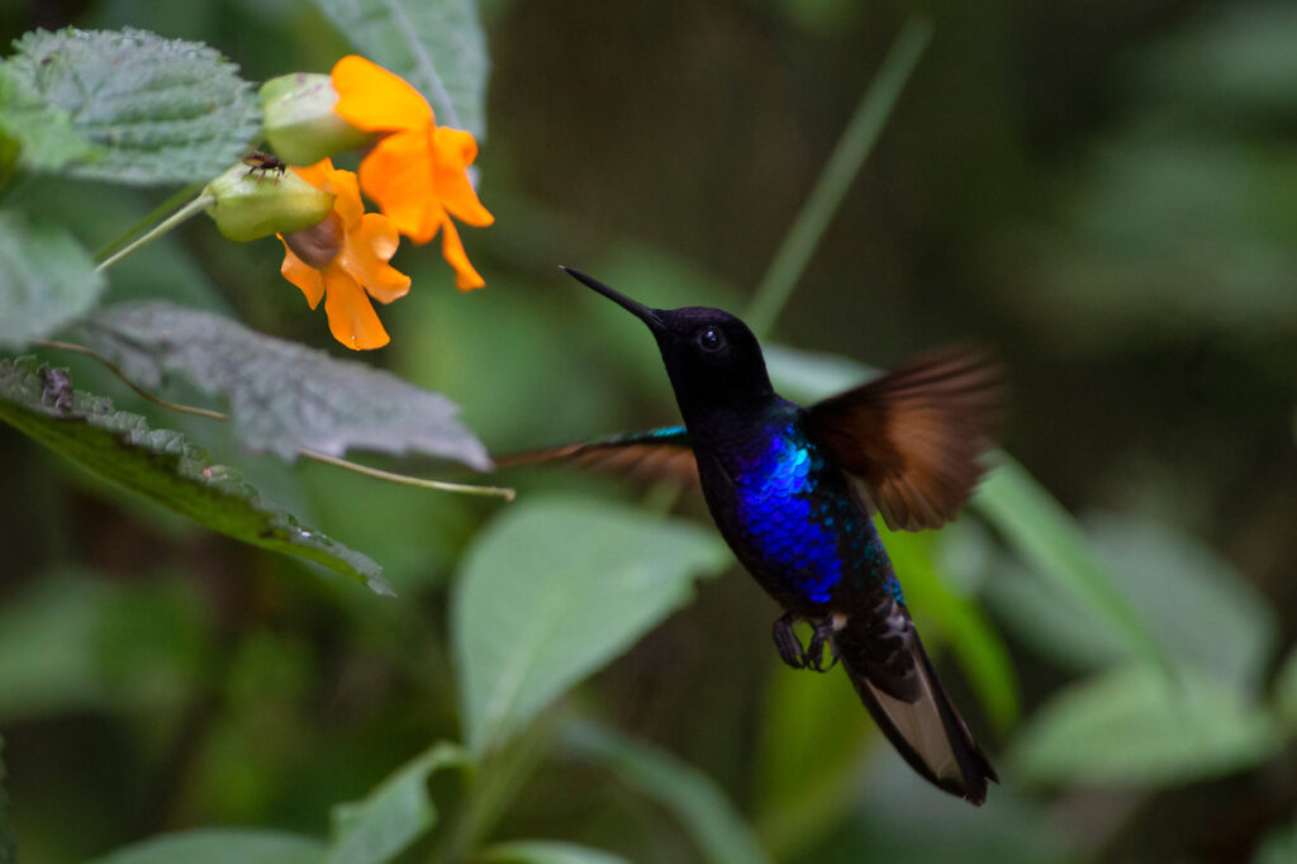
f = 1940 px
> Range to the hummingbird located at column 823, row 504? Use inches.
Roughly 15 inches.
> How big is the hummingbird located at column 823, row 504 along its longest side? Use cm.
Roughly 13 centimeters.
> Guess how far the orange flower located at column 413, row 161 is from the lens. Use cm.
Roughly 29 centimeters.
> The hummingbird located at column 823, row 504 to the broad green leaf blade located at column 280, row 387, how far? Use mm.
Roughly 130 millimeters.
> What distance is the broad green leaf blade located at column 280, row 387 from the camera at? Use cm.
Roughly 28 centimeters.
